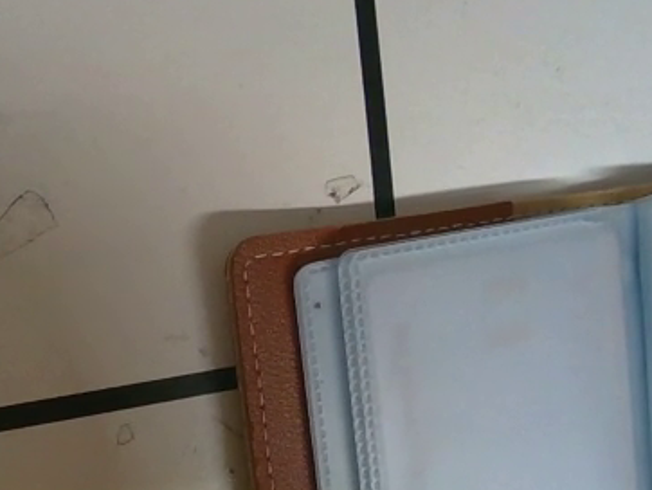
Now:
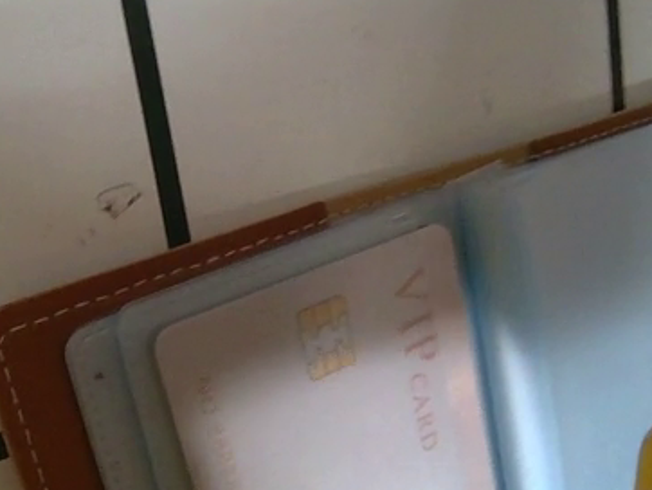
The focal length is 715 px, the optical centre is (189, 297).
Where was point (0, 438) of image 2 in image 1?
[232, 369]
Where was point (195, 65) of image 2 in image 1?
[412, 85]
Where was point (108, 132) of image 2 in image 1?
[339, 133]
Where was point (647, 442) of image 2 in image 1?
out of view
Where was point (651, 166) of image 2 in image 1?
out of view
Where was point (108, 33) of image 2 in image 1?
[347, 55]
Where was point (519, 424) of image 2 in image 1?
out of view
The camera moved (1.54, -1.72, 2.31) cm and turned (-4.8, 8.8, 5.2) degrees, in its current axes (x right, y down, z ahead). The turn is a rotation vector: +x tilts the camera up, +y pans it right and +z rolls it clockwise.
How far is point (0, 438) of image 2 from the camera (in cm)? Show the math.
Same point in image 1: (232, 369)
Lens distortion: small
Without the rotation = (232, 369) rotated by (4.8, -8.8, -5.2) degrees = (126, 310)
Shift in y = 310 - 438 = -128 px
Pixels from centre = 310 - 297 = 13 px
Depth = (focal length · move down - pixels from centre · move ahead) / shift = (715 · (-1.72) - 13 · 2.31) / (-128) = (-1229.8 - 30.03) / (-128) = -1259.83 / (-128) = 9.8 cm
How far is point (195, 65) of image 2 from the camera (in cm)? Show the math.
Same point in image 1: (412, 85)
Lens distortion: small
Without the rotation = (412, 85) rotated by (4.8, -8.8, -5.2) degrees = (278, 12)
Shift in x = 278 - 195 = 83 px
Pixels from centre = 278 - 189 = 89 px
Depth = (focal length · move right - pixels from centre · move ahead) / shift = (715 · 1.54 - 89 · 2.31) / 83 = (1101.1 - 205.59) / 83 = 895.51 / 83 = 10.8 cm
